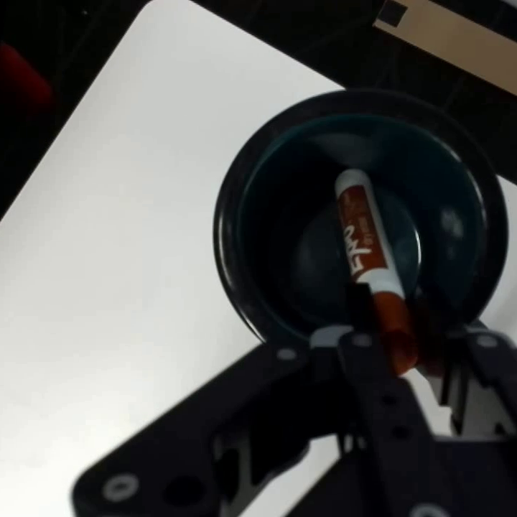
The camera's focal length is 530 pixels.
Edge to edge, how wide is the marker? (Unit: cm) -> 1.6 cm
